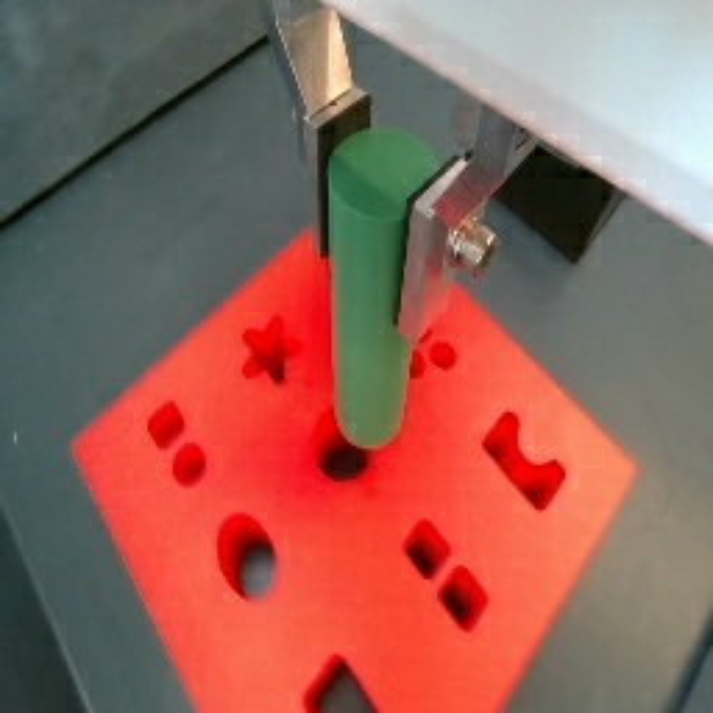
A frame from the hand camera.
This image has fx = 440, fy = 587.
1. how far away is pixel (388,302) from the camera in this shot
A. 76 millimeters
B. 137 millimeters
B.
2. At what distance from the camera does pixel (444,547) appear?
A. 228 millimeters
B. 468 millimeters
A.
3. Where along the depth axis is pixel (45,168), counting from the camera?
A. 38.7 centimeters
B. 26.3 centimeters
A.
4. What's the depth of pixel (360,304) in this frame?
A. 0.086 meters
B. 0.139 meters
B.
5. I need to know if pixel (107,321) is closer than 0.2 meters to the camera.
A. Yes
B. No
B.
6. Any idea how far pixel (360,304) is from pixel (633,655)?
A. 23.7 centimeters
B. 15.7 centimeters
A.
